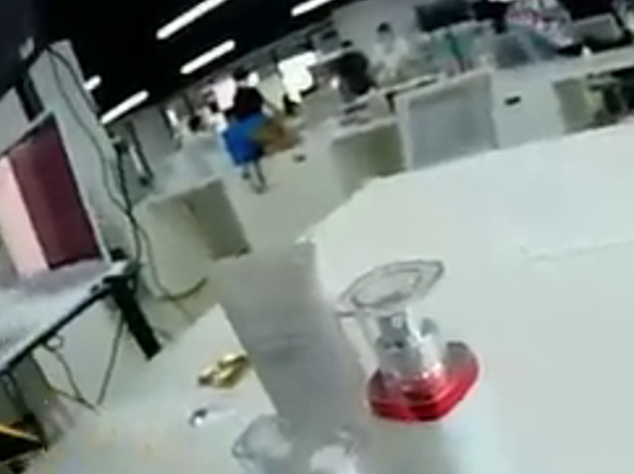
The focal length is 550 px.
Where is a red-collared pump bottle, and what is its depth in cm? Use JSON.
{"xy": [438, 433], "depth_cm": 19.7}
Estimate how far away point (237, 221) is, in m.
3.400
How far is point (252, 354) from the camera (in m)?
0.246
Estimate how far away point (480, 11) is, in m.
4.512
